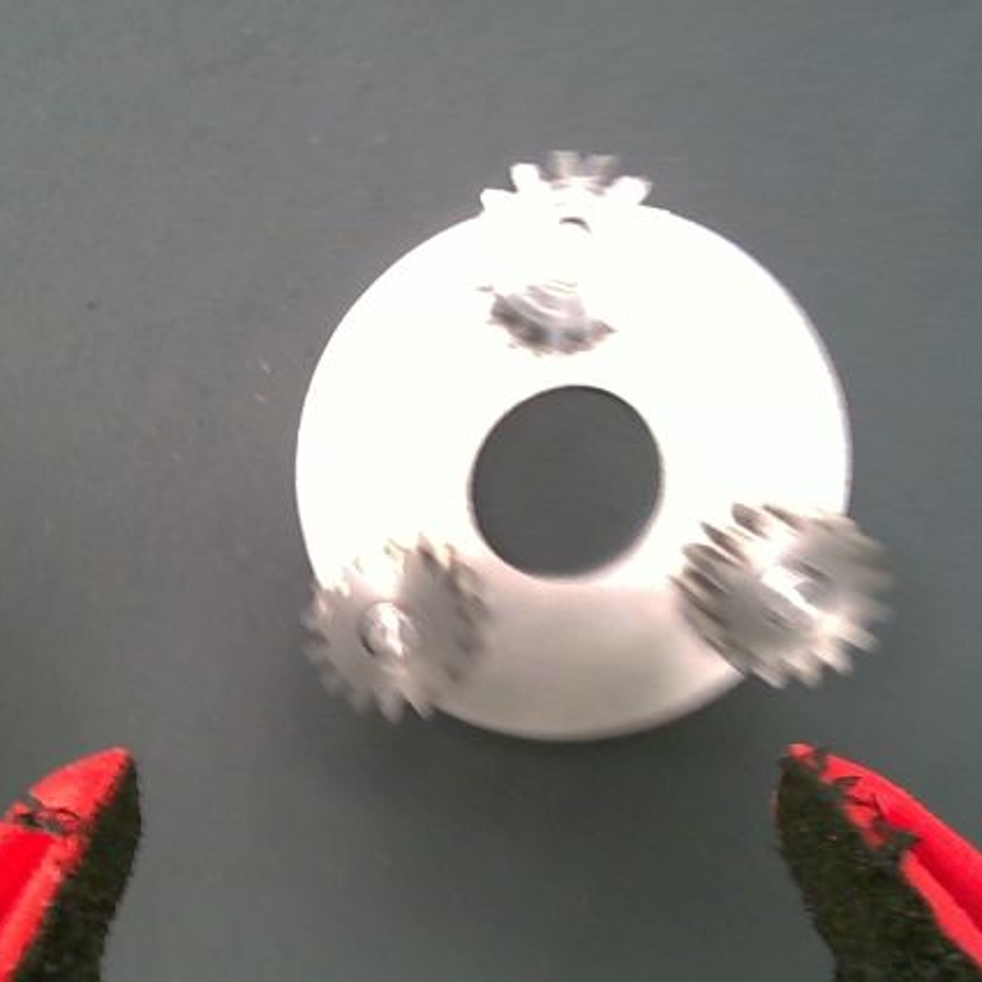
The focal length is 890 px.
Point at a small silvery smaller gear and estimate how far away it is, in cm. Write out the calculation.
Pixel: (551, 225)
Endpoints: (525, 343), (575, 156)
Size in the image = √((575 − 525)² + (343 − 156)²) = 194 px
Actual size ≈ 4.7 cm
Distance from the camera = focal length × actual size ÷ size in the image = 890 × 4.7 ÷ 194 = 21.6 cm
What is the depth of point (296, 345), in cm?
22.7
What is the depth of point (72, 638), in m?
0.25
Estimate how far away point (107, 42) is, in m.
0.21
